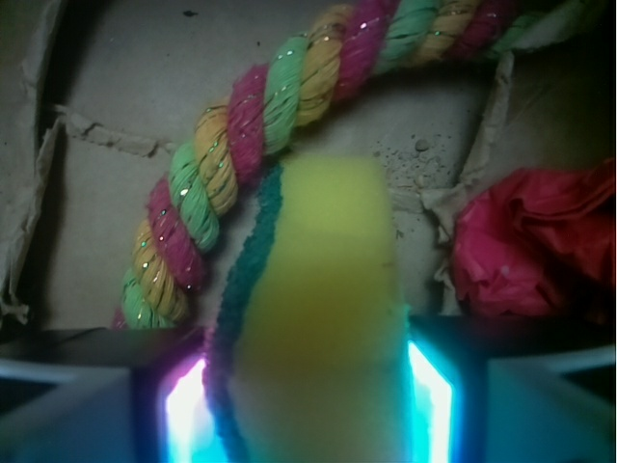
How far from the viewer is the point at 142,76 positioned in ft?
0.260

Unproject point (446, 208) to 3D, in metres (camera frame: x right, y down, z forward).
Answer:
(0.037, -0.006, 0.076)

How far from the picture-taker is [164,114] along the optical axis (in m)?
0.080

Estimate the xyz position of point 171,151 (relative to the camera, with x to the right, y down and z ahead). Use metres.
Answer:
(-0.031, -0.021, 0.080)

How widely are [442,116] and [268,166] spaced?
0.154 feet

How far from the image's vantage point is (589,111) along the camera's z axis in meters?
0.076

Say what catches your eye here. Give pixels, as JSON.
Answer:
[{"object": "rope", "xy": [232, 155]}]

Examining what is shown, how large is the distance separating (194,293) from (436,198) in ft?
0.217

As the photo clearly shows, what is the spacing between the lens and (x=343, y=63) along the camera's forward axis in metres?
0.067

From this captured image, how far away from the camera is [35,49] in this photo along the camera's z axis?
0.231 ft

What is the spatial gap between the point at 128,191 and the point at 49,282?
33 millimetres

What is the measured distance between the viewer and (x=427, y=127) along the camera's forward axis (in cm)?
8.1

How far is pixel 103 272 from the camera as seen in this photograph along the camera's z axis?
82 mm

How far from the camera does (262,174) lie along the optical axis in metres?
0.078
